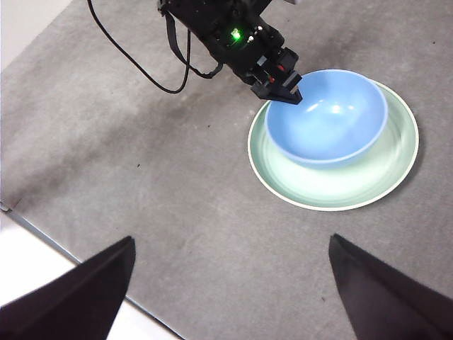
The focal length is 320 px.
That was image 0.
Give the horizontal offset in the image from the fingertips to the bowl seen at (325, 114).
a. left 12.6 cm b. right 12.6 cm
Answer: b
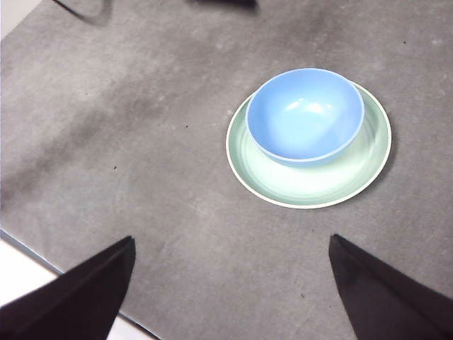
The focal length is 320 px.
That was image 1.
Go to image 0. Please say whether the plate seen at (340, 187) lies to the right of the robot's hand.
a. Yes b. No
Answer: a
